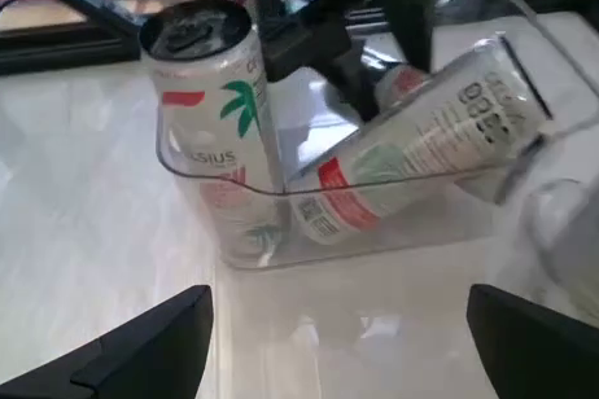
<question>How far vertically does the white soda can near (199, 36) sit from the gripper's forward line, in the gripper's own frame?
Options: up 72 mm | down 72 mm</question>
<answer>up 72 mm</answer>
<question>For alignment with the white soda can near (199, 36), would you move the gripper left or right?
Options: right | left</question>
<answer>left</answer>
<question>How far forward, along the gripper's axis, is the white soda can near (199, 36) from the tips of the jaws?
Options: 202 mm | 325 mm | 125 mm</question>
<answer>125 mm</answer>
